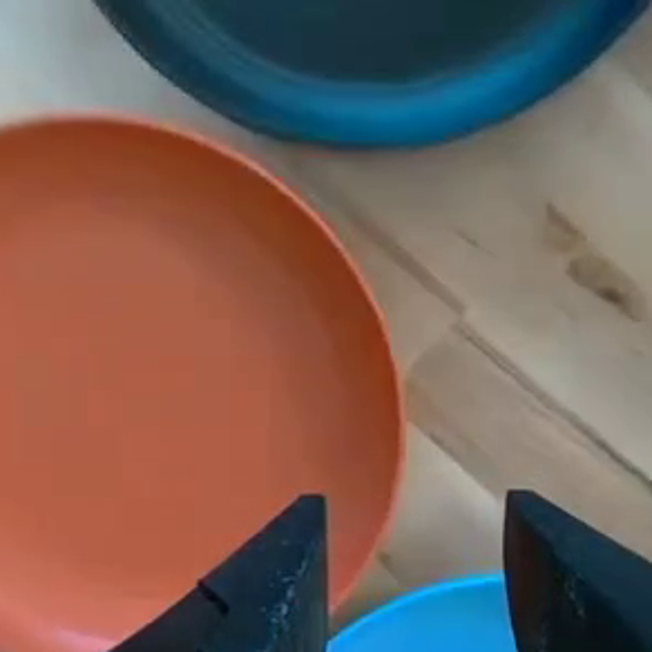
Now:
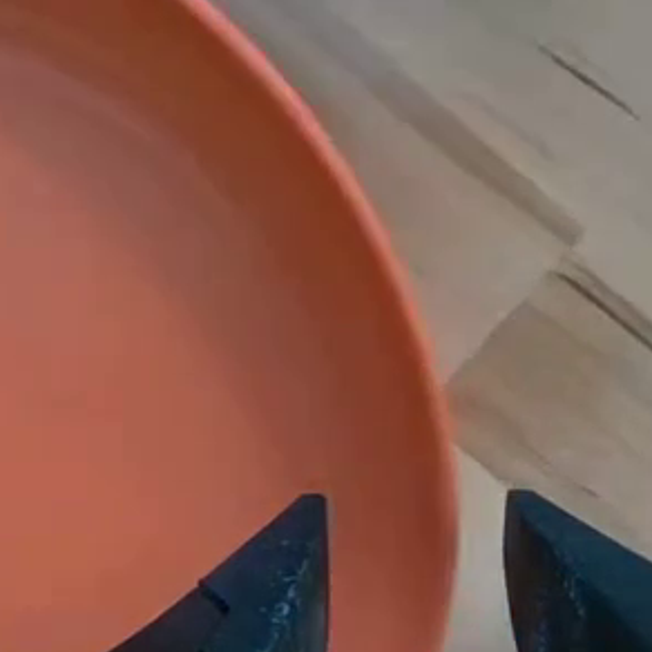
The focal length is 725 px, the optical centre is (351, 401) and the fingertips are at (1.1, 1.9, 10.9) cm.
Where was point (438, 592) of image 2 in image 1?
[388, 499]
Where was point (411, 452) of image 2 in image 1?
[383, 413]
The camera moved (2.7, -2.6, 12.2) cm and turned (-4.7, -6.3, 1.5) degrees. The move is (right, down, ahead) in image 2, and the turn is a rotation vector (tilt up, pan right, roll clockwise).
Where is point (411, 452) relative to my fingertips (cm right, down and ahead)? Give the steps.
Same point in image 1: (383, 413)
Lens distortion: small
With the camera's turn undone = (383, 413) rotated by (4.7, 6.3, -1.5) degrees = (463, 351)
Disparity in y = 351 − 452 = -101 px
Pixels from centre = 351 − 401 = -50 px
Depth = (focal length × move down − pixels from centre × move ahead) ÷ disparity = (725 × (-2.6) − (-50) × 12.2) ÷ (-101) = (-1885 − (-610)) ÷ (-101) = -1275 ÷ (-101) = 12.6 cm
Right of the camera = (x − centre x) × depth ÷ focal length = (411 − 351) × 12.6 ÷ 725 = 1.0 cm
Down from the camera = (y − centre y) × depth ÷ focal length = (452 − 401) × 12.6 ÷ 725 = 0.9 cm
Offset = (right, down, depth) − fingertips = (1.0, 0.9, 12.6) − (1.1, 1.9, 10.9) = (-0.1, -1.0, 1.7) cm
Between the fingers? no
